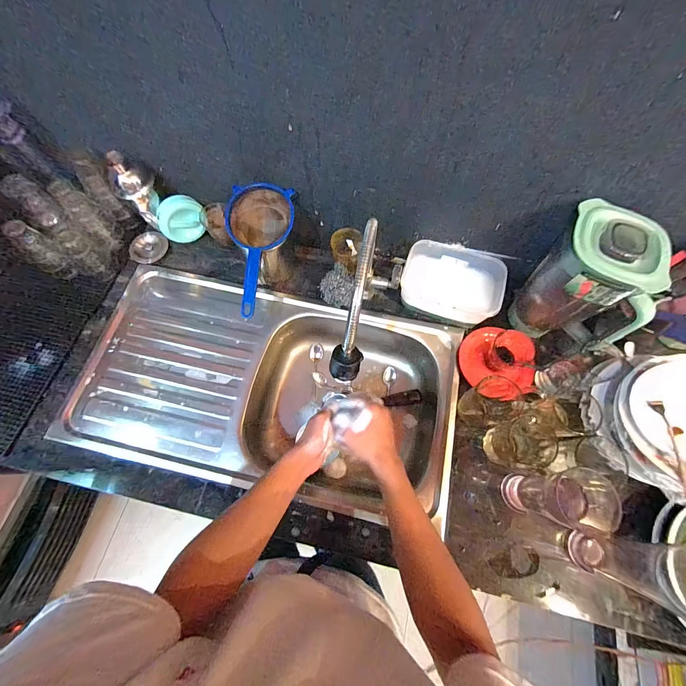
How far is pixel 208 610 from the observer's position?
0.373 m

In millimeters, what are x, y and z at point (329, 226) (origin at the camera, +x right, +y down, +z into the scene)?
(-31, -258, 708)

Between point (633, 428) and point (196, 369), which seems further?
point (196, 369)

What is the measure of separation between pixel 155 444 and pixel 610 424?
809 millimetres

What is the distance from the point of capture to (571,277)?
48.6 cm

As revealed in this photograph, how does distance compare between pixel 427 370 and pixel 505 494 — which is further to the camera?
pixel 427 370

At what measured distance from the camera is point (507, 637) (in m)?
1.191

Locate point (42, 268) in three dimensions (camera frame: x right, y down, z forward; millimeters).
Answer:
(-640, -159, 678)

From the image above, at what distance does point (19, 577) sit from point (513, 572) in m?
1.488

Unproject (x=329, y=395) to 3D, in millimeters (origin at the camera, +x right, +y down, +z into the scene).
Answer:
(-31, 122, 737)

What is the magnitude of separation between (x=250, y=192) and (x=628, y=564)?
92.7 centimetres

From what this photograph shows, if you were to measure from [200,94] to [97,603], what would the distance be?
0.683m

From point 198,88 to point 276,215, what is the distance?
233 mm

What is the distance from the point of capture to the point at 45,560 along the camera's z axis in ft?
3.669

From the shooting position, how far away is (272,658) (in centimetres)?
28.3

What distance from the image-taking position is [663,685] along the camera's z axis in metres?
0.892

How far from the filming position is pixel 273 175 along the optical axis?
0.615 meters

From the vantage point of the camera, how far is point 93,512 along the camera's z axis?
1264 mm

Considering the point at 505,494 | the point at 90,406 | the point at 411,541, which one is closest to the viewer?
the point at 411,541

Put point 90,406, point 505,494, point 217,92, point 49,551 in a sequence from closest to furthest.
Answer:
point 217,92, point 505,494, point 90,406, point 49,551

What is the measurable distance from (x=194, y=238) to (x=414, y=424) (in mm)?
669

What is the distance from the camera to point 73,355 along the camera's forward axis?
0.668 metres

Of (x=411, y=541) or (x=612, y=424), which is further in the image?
(x=612, y=424)
